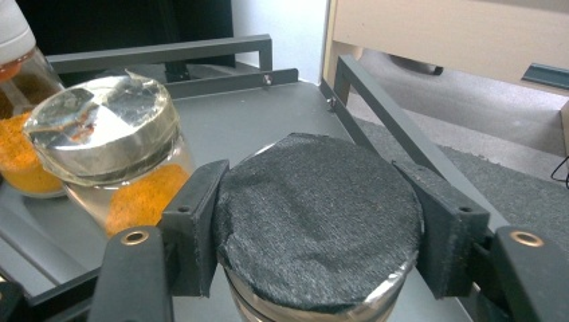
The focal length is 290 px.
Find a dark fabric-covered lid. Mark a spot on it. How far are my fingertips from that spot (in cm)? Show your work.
Where the fingertips would meet: at (307, 178), depth: about 11.2 cm
Dark fabric-covered lid: at (320, 231), depth: about 7.2 cm
Forward = object depth - fingertip depth = 7.2 - 11.2 = -4.0 cm
Right of the fingertips: about 0.0 cm
Down from the fingertips: about 1.1 cm
Total distance = sqrt(forward^2 + right^2 + down^2) = sqrt((-4.0)^2 + 0.0^2 + 1.1^2) = 4.1 cm
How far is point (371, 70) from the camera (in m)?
2.069
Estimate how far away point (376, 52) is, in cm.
225.6
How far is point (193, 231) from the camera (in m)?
0.068
